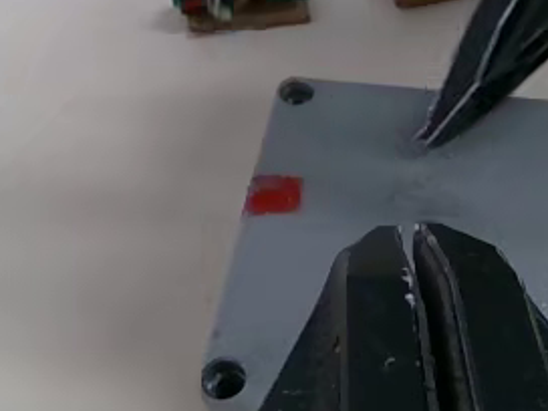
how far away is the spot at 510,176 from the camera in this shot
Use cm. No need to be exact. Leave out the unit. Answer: 14
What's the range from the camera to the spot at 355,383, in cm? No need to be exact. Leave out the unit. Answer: 6
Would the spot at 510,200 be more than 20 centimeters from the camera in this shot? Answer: No
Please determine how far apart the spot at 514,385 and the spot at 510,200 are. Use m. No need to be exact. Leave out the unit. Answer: 0.08
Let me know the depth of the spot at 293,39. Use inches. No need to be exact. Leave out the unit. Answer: 10
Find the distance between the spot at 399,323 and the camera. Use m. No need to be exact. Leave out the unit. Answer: 0.07
